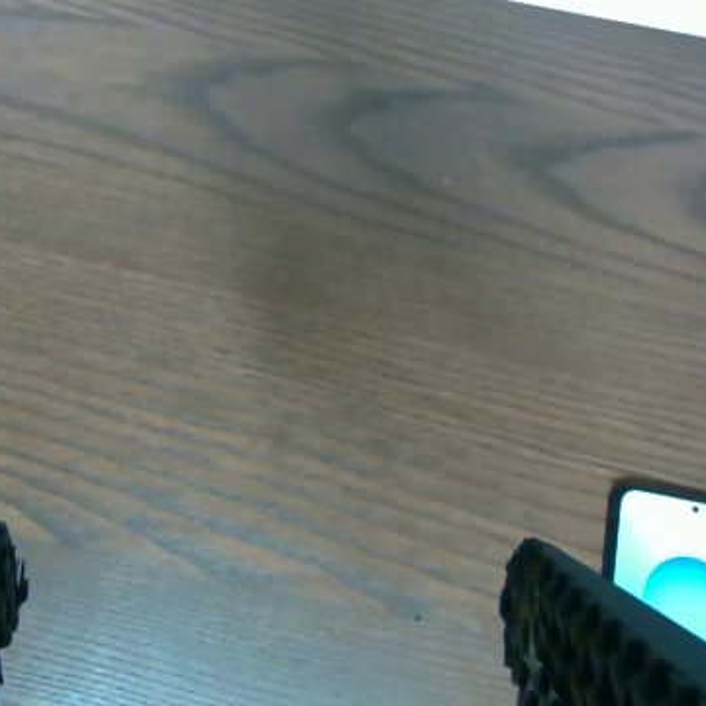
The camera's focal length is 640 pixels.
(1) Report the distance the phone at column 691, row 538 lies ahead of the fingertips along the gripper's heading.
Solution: 16.0 centimetres
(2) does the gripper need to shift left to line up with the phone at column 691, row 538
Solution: No
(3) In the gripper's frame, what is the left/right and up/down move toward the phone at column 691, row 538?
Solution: 20.5 centimetres right, then 13.8 centimetres down
